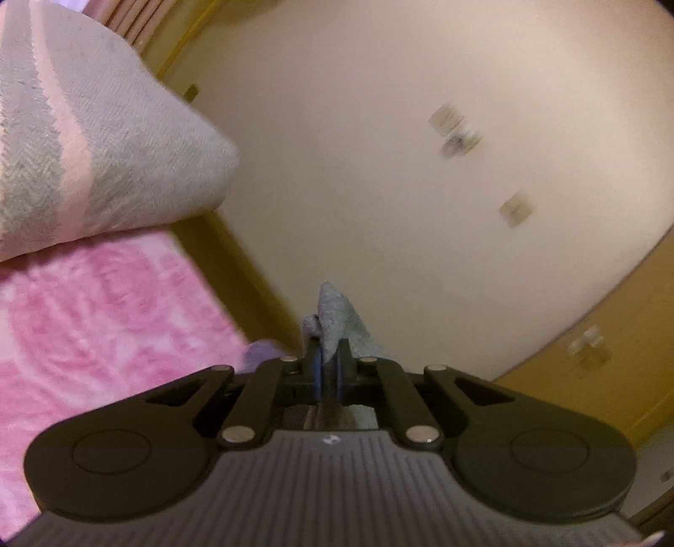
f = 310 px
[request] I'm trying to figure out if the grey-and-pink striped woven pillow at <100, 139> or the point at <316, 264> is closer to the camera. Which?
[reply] The grey-and-pink striped woven pillow at <100, 139>
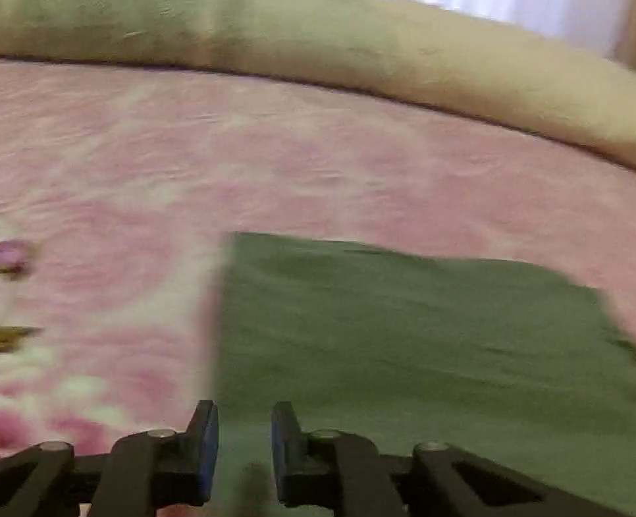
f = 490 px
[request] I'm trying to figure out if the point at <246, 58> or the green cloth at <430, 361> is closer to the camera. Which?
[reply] The green cloth at <430, 361>
